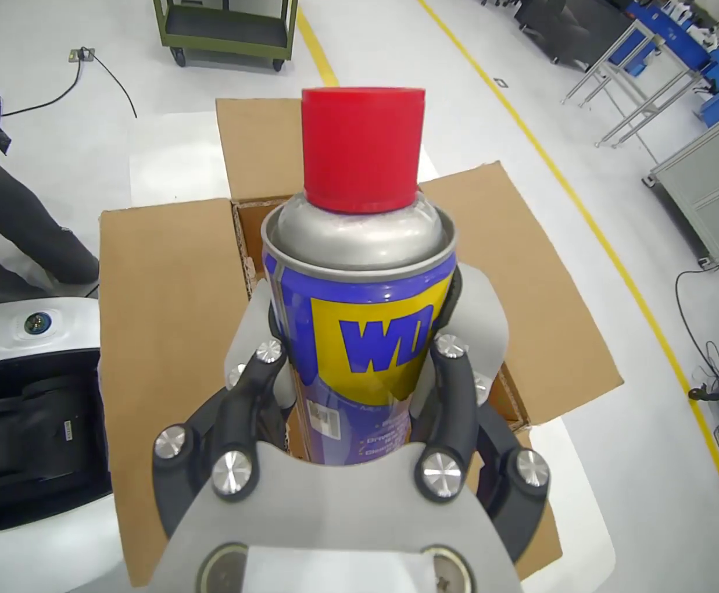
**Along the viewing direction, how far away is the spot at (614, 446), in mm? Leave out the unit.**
1269

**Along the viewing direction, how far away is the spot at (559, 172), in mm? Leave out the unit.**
1999

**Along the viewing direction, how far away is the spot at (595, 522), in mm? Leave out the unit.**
432

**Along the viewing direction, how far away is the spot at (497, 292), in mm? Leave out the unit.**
318

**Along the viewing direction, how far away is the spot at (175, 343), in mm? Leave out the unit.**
218

